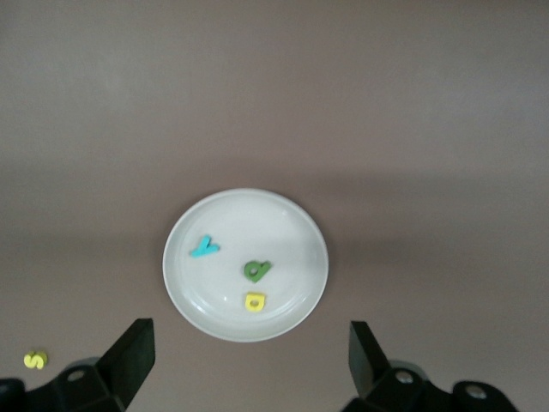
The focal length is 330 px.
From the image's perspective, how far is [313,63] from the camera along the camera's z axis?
1.215ft

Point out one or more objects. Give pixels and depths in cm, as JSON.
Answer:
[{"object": "plate", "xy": [283, 223], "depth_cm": 40.5}]

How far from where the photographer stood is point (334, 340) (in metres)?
0.458

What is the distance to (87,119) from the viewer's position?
0.373 metres

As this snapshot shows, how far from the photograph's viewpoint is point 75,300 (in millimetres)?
426

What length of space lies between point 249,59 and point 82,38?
0.179 meters

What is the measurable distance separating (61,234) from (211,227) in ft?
0.608

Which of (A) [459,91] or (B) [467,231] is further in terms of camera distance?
(B) [467,231]

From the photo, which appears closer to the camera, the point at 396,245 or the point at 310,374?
the point at 396,245

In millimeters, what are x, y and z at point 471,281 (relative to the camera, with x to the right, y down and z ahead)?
(263, 100, 446)

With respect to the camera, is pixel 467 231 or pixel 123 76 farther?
pixel 467 231

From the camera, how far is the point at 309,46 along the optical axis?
1.200 feet

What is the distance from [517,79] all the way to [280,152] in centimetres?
29.0

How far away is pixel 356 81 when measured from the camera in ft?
1.236

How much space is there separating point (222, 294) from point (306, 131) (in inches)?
9.08

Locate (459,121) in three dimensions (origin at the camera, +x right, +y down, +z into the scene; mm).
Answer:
(218, -103, 393)

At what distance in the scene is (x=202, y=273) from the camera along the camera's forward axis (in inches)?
16.53

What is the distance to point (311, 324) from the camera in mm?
451
